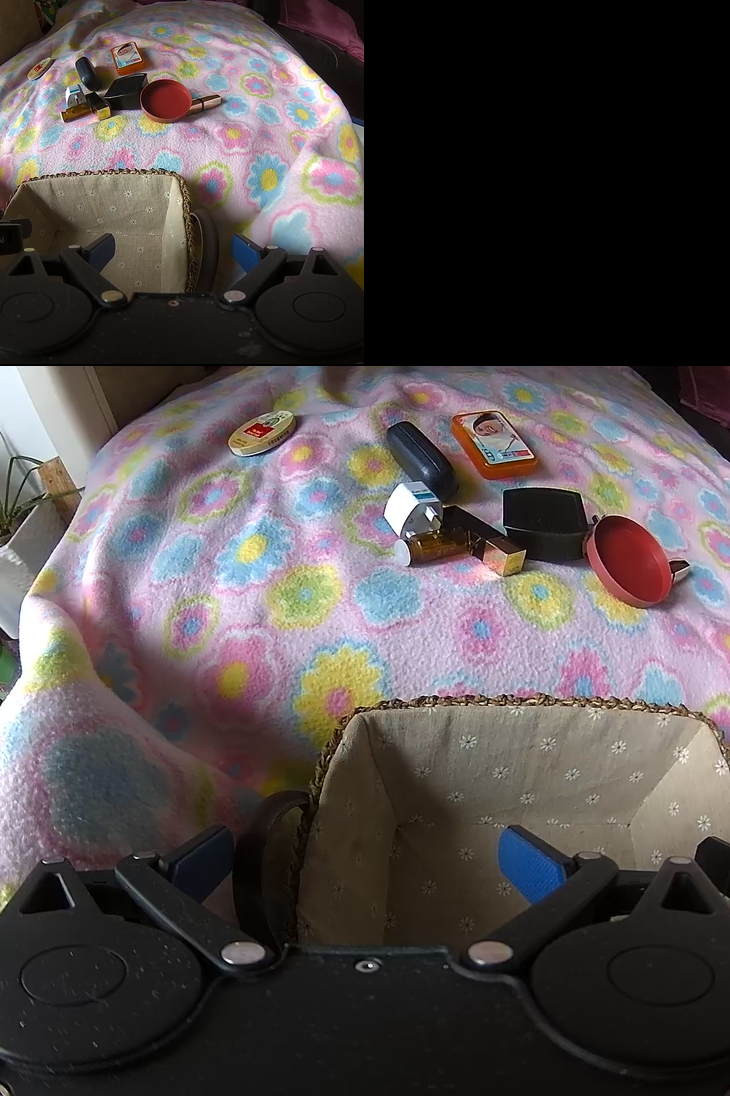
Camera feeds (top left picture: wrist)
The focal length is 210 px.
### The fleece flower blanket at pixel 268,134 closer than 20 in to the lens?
Yes

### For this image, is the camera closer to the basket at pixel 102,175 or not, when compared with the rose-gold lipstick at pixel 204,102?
Yes

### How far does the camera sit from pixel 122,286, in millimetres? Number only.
225

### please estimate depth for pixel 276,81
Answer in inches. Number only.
14

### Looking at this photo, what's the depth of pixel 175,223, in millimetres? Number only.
200

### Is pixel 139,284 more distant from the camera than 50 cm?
No

